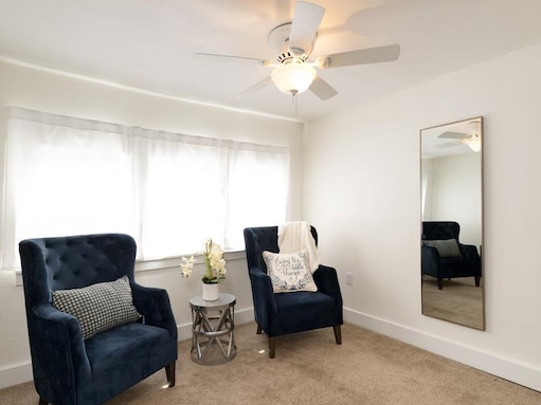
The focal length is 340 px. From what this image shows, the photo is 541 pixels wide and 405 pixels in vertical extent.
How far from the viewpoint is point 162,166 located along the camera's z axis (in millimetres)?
3159

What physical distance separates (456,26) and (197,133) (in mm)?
2331

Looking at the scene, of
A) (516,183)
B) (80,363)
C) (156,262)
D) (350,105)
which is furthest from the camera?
(350,105)

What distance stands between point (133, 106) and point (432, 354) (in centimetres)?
339

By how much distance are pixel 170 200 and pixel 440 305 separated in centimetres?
258

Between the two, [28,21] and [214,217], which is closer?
[28,21]

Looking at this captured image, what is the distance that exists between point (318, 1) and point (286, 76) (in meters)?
0.41

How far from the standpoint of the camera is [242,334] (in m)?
3.32

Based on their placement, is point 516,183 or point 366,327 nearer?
point 516,183

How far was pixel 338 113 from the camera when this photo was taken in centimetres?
387

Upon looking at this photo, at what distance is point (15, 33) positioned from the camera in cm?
210

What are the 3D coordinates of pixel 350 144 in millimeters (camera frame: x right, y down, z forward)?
(874, -633, 3712)

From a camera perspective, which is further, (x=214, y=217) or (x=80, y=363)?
(x=214, y=217)

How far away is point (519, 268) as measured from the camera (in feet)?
8.03

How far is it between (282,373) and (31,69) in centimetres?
301

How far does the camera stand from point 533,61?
93.9 inches

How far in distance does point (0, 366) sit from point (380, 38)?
11.4 ft

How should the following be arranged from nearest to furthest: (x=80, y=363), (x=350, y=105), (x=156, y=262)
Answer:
(x=80, y=363) < (x=156, y=262) < (x=350, y=105)

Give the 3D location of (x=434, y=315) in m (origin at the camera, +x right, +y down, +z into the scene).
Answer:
(1.41, 0.98, 2.92)

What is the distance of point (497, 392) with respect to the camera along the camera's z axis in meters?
2.28

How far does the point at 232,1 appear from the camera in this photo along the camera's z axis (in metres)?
1.81

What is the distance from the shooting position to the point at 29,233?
8.08 feet

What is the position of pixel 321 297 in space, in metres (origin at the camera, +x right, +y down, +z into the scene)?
(0.45, 0.85, 2.98)
